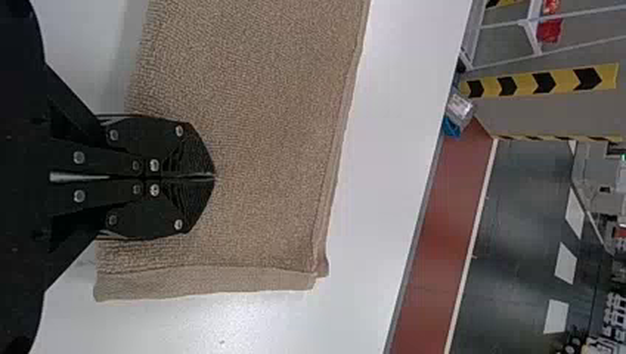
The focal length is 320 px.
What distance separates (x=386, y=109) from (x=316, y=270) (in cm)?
17.2

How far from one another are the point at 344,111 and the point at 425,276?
6.922 ft

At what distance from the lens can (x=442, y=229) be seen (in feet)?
7.303

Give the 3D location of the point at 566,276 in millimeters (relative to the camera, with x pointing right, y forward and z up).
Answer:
(4714, 6025, -1918)

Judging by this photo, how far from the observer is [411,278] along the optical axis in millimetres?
2001

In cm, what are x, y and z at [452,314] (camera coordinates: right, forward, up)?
(106.6, 252.0, -110.4)

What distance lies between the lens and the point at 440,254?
7.396ft

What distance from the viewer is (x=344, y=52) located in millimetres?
275

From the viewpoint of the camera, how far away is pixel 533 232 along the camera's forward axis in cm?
403.5

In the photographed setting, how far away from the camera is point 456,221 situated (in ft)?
7.816

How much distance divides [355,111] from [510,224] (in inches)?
142.81

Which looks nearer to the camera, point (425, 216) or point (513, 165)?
point (425, 216)

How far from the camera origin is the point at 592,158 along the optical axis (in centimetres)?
551.3

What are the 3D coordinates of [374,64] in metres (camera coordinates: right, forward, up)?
(0.054, 0.308, 0.108)

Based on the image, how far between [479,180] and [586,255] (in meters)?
7.315

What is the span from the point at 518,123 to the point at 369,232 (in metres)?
2.434

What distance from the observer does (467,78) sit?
2.110 m

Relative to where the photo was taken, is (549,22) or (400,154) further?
(549,22)

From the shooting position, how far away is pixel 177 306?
0.201 meters

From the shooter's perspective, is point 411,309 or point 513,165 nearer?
point 411,309

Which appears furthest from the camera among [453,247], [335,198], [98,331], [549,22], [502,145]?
[502,145]

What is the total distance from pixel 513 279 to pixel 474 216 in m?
1.589

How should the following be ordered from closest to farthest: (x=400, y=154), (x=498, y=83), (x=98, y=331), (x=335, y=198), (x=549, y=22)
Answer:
1. (x=98, y=331)
2. (x=335, y=198)
3. (x=400, y=154)
4. (x=549, y=22)
5. (x=498, y=83)
